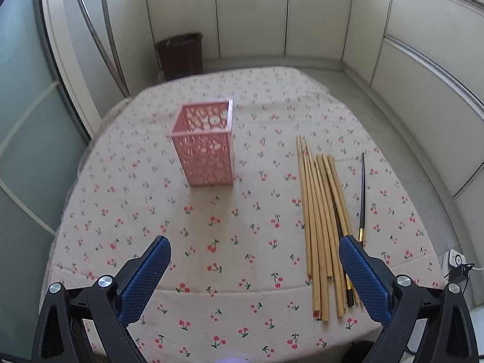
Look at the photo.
Could you tell me how long the pink perforated holder is in the real world?
(a) 186 mm (b) 120 mm
b
How far into the scene is the cherry-print tablecloth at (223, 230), counting from the camera?
(a) 842 mm (b) 258 mm (c) 1521 mm (d) 466 mm
b
What's the depth to the brown waste bin?
(a) 524 mm (b) 808 mm
b
